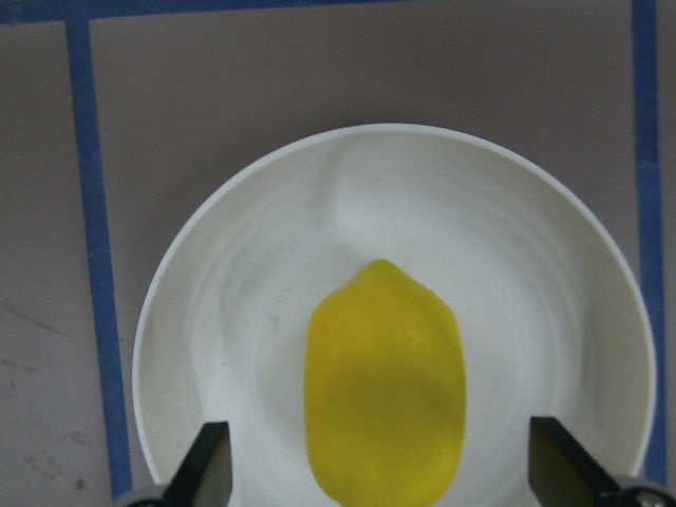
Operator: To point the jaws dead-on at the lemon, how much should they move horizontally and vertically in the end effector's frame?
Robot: Right 0.2 cm, then up 2.5 cm.
